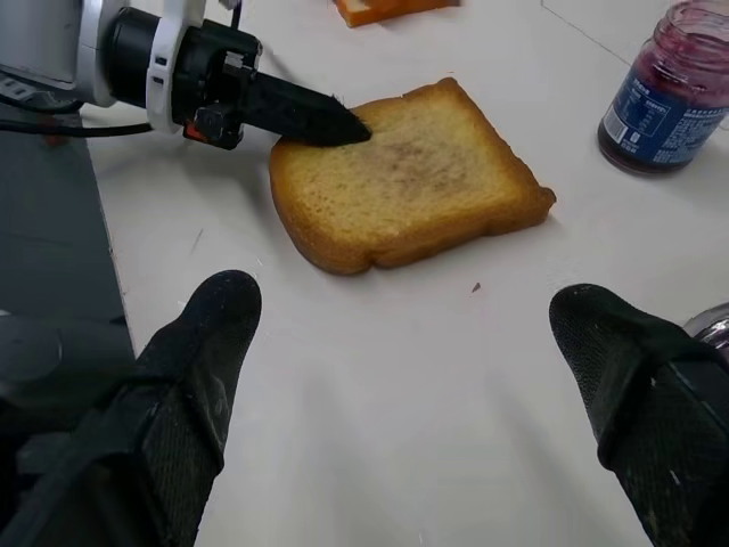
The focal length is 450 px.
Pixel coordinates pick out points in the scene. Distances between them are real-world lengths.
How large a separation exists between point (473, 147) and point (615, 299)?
0.186 metres

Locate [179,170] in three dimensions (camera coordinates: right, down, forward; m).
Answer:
(-0.110, -0.064, 0.272)

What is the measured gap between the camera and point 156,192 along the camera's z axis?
0.263 metres

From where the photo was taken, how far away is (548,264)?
0.235 meters

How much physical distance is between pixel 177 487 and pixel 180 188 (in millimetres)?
230

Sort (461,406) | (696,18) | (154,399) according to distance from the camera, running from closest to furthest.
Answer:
(154,399) → (461,406) → (696,18)

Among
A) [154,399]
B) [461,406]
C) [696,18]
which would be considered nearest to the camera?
[154,399]

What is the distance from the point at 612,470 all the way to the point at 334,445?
0.124 metres

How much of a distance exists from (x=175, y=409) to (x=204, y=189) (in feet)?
0.725

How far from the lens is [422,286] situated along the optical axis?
8.98 inches

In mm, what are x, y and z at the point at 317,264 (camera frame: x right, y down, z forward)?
(-21, -5, 231)

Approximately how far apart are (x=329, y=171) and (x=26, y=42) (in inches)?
5.92

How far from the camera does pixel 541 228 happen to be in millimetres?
249

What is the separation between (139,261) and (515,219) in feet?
0.656

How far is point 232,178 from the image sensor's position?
0.269 m

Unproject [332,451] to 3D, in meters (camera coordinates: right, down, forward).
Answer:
(-0.011, 0.073, 0.184)

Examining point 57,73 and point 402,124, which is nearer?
point 57,73

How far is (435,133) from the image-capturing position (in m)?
0.263

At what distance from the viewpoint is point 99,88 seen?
0.716ft

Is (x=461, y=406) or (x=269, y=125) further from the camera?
(x=269, y=125)

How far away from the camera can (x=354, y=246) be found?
217 millimetres

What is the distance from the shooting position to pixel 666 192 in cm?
26.4

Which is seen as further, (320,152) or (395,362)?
(320,152)
